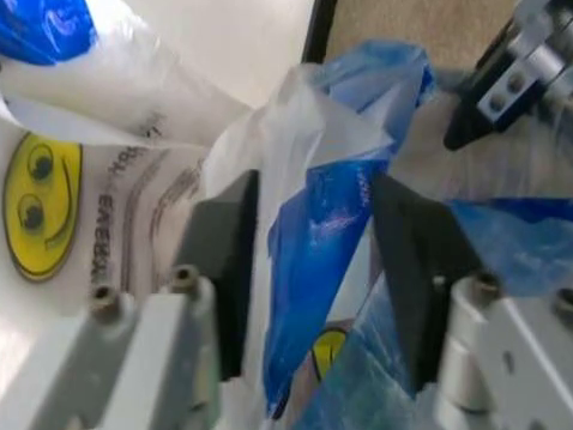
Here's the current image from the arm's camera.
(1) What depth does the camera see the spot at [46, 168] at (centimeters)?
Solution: 33.0 cm
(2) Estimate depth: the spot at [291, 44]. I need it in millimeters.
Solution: 609 mm
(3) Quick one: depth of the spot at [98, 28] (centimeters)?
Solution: 28.3 cm
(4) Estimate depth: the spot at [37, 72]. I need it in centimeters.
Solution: 26.5 cm
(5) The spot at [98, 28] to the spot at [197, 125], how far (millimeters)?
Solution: 112 mm
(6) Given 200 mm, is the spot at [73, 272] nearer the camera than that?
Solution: no
